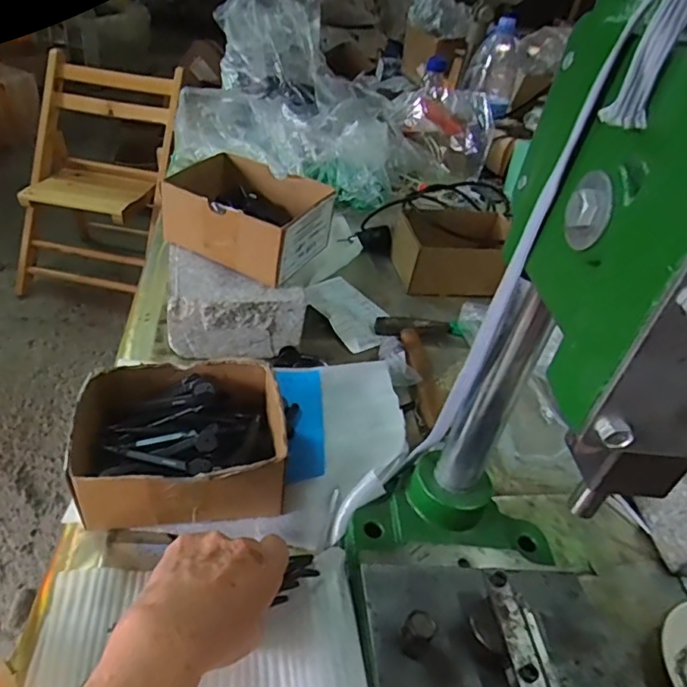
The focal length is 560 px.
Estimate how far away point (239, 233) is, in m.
0.588
